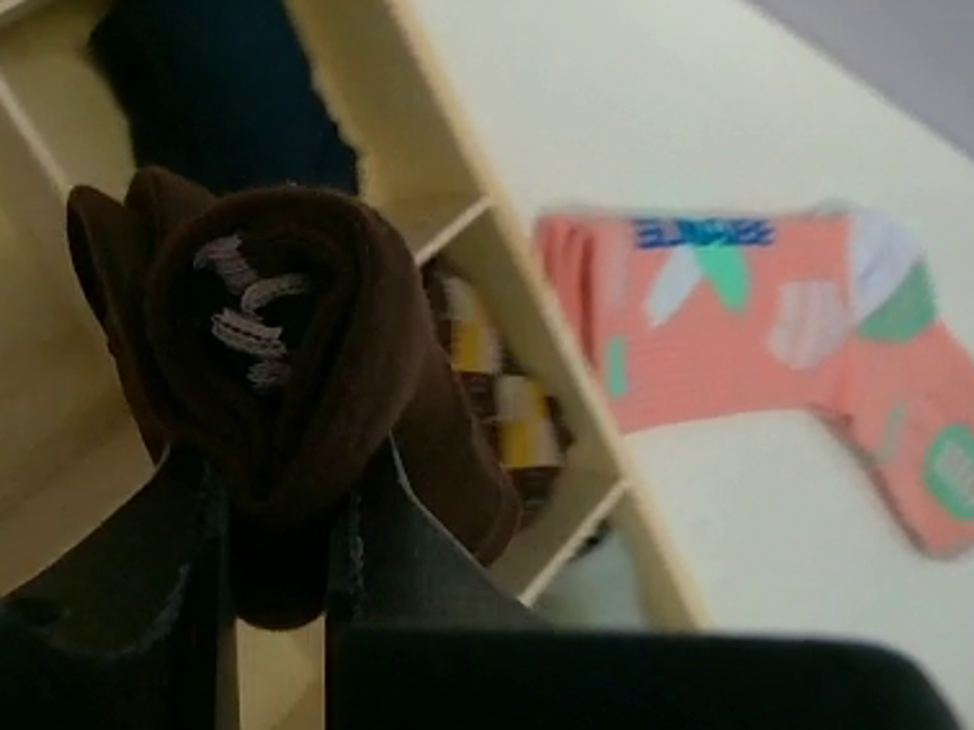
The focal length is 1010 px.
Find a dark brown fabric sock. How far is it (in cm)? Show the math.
Location: (367, 375)
Opposite edges: (145, 435), (426, 312)
Span in the image = sqrt((426 - 145)^2 + (435 - 312)^2) = 307 px
Actual span ≈ 3.8 cm
Depth = focal length * actual span / span in the image = 1010 * 3.8 / 307 = 12.5 cm
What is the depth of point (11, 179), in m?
0.250
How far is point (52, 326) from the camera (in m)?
0.269
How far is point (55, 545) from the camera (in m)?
0.263
